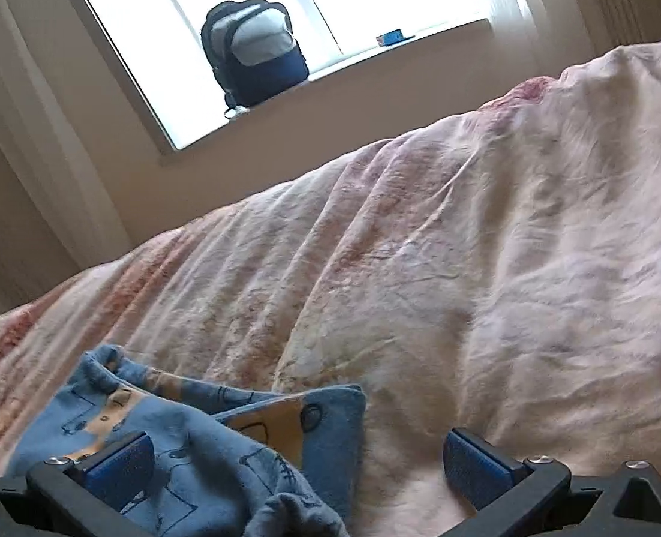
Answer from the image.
How far into the scene is the surface at 23,54, counting from the camera? Roughly is fine. Answer: 58 in.
Between the surface at 600,497 and the surface at 370,164, which is further from where the shot was taken? Answer: The surface at 370,164.
Please determine how far apart the surface at 140,131 and the surface at 568,294 are. Roughly is fine. Answer: 76 in.
Depth of the surface at 532,485 from the viewer? Roughly is fine. Answer: 3 in.
Distance between the surface at 600,497 and the surface at 23,54 please
Roughly is fine. Answer: 87 in.
